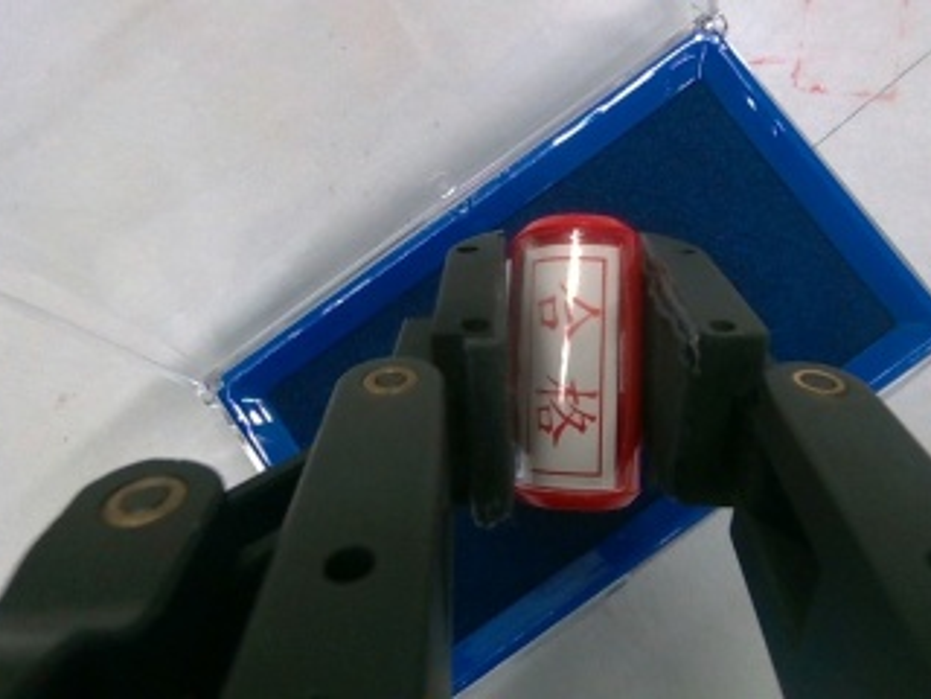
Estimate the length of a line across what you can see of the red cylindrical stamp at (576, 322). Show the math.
Actual size ~ 4.8 cm
Edge pixels: (576, 216), (576, 508)
Size in the image = 508 - 216 = 292 px
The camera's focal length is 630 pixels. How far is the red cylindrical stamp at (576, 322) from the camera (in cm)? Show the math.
Depth = focal length * actual size / size in the image = 630 * 4.8 / 292 = 10.4 cm
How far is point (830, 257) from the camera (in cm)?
12.9
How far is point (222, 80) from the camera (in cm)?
15.8
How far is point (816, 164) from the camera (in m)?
0.129
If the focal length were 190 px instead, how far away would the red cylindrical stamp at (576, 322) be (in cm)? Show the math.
Depth = focal length * actual size / size in the image = 190 * 4.8 / 292 = 3.1 cm
